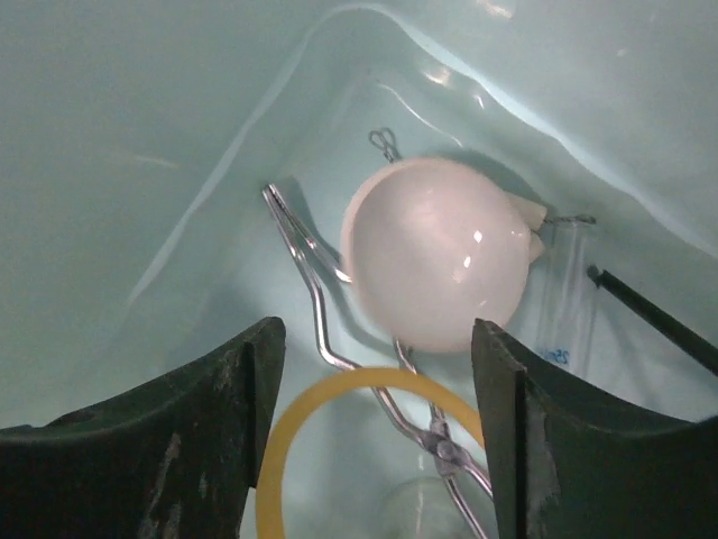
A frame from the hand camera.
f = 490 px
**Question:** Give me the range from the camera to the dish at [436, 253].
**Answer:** approximately 16.4 cm

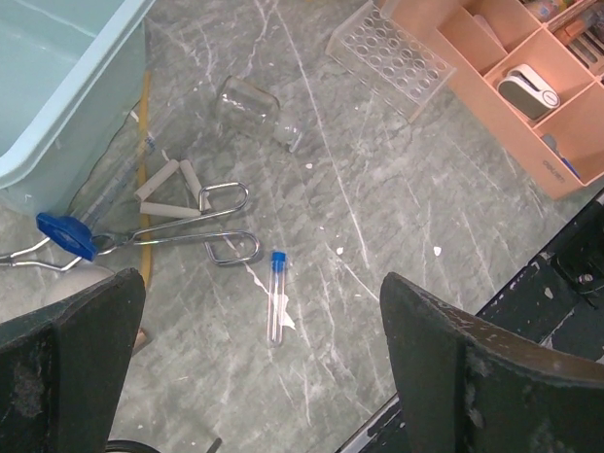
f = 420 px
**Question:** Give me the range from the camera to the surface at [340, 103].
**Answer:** approximately 47.8 cm

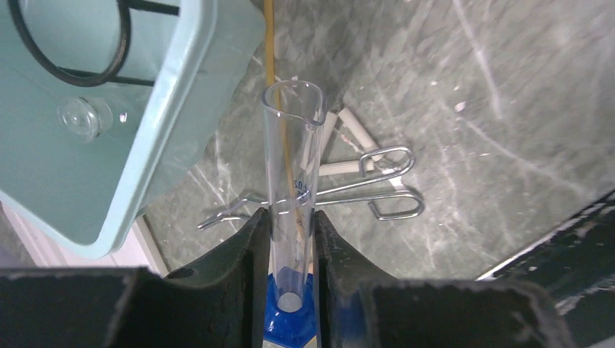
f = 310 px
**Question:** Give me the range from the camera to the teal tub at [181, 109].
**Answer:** approximately 16.9 cm

